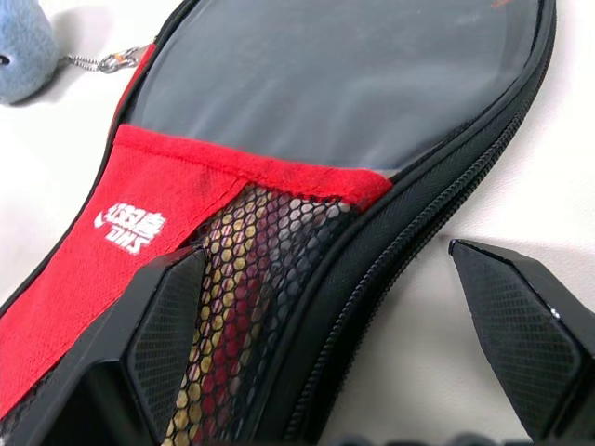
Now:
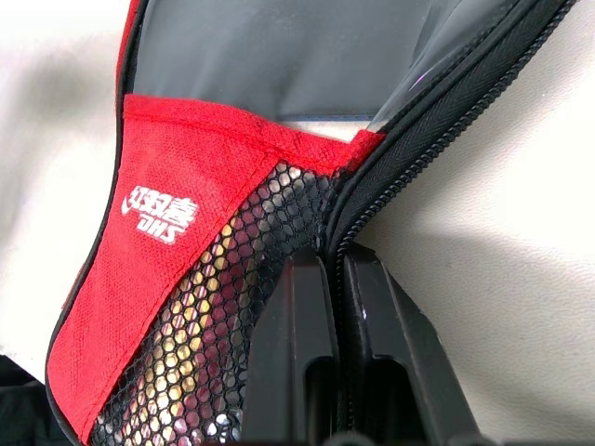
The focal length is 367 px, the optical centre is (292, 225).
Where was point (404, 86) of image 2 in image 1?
moved
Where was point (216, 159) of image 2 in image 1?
moved
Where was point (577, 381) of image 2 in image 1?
out of view
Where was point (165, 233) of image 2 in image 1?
moved
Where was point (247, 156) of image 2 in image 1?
moved
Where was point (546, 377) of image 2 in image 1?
out of view
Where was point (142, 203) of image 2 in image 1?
moved
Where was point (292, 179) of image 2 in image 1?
moved
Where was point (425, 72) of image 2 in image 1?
moved
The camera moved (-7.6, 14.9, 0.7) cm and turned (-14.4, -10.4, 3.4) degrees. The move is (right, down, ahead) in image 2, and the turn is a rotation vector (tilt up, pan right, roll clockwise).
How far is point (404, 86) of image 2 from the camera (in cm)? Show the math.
Same point in image 1: it moved, so can't triangulate
Estimated depth ≈ 8.3 cm
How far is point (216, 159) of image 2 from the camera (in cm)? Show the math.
Same point in image 1: it moved, so can't triangulate
Estimated depth ≈ 11.4 cm
